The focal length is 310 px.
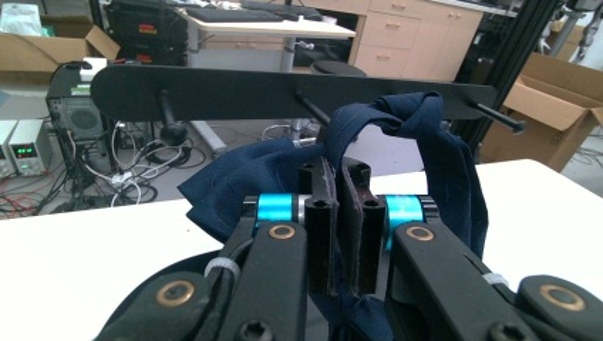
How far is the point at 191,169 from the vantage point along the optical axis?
149.5 centimetres

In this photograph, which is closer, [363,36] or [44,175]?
[44,175]

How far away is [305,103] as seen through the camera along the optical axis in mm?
161

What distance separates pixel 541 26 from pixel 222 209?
4.725 feet

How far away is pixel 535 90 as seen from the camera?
172.0 cm

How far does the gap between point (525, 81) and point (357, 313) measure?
244.7cm

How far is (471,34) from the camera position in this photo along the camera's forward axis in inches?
127.65

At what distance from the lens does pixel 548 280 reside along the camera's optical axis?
5.5 cm

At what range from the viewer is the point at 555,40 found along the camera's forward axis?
300.3 centimetres

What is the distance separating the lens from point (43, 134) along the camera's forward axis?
1.301m

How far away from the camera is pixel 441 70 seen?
3334 mm

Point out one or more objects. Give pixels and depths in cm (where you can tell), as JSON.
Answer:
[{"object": "pegs", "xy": [313, 110], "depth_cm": 16.2}, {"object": "dark blue cloth", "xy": [427, 164]}, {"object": "black peg rack", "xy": [235, 91], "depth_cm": 14.5}]

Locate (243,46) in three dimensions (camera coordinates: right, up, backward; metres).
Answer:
(-0.343, 0.740, -1.829)

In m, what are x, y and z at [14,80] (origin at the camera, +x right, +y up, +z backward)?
(-1.603, 0.506, -1.715)

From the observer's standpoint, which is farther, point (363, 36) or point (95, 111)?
point (363, 36)

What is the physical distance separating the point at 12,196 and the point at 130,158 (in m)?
0.438

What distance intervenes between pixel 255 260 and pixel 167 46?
2.696 metres

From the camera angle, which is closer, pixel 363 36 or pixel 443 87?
pixel 443 87
